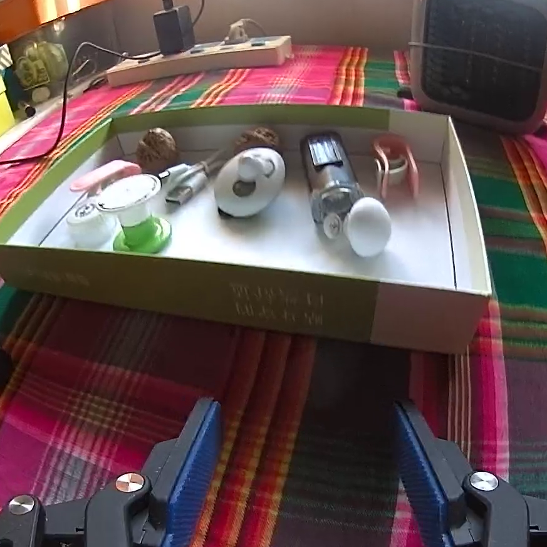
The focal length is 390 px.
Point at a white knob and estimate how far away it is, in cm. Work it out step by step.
Position in the image: (369, 229)
Opposite edges: (355, 202), (381, 252)
Span in the image = √((381 - 355)² + (252 - 202)²) = 56 px
Real span ≈ 2.5 cm
Depth = focal length · real span / span in the image = 390 · 2.5 / 56 = 17.4 cm
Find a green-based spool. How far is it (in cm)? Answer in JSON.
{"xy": [136, 210], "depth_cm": 16.7}
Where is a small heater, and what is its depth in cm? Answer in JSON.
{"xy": [487, 50], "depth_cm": 21.2}
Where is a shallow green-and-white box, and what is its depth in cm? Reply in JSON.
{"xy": [243, 297], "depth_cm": 13.6}
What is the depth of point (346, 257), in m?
0.175
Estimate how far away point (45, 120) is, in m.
0.386
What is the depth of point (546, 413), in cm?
12.2
